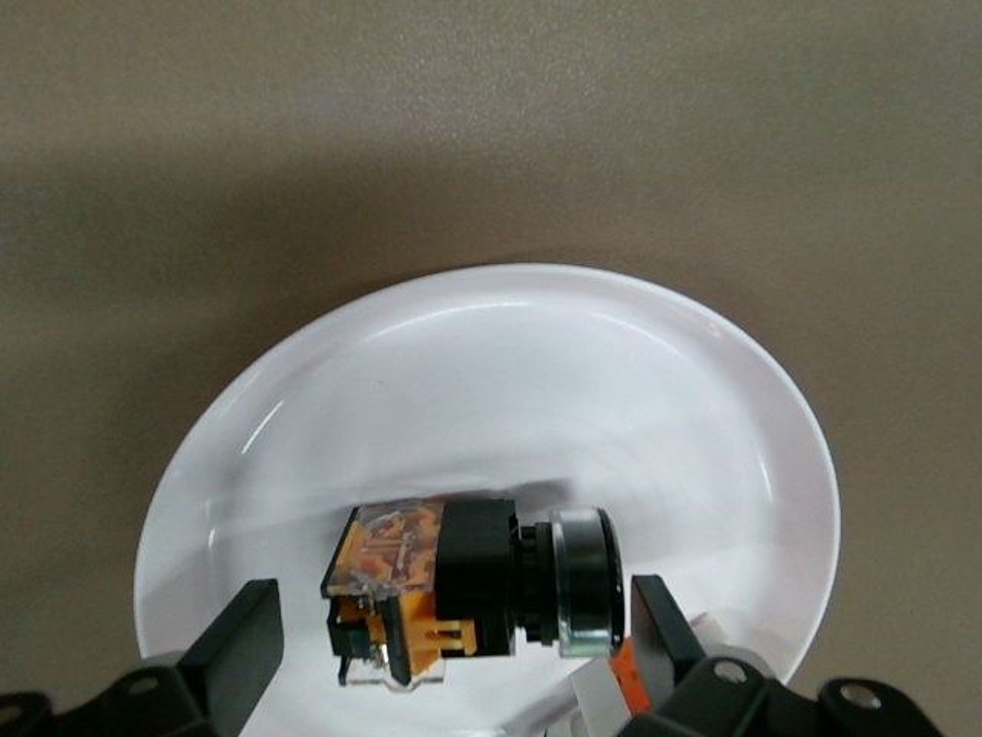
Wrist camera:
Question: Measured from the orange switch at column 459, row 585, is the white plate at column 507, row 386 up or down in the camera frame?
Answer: Up

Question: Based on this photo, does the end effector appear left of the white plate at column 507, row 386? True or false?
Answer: True

